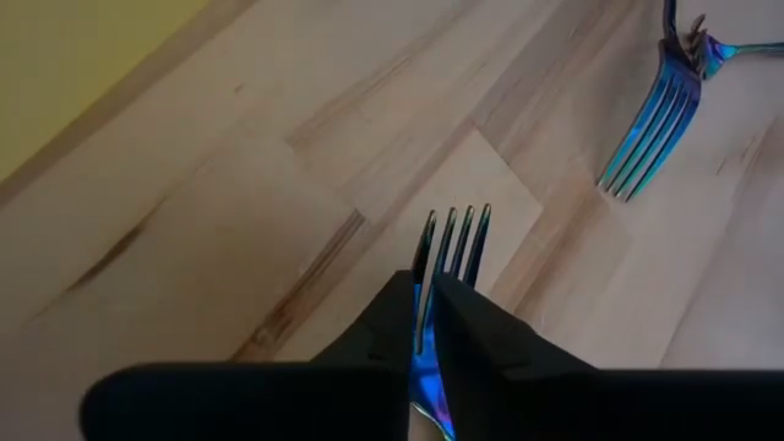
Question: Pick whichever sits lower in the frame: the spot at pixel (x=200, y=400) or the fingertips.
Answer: The spot at pixel (x=200, y=400).

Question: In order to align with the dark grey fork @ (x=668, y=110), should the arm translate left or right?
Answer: right

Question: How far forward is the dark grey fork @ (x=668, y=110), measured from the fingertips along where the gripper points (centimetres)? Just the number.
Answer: 6.5

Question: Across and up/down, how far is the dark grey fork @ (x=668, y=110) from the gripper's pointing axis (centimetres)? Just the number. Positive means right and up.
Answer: (9.8, 4.5)

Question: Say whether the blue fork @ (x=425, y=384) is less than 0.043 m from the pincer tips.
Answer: Yep.

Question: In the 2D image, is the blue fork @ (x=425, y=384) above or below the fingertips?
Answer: Below.

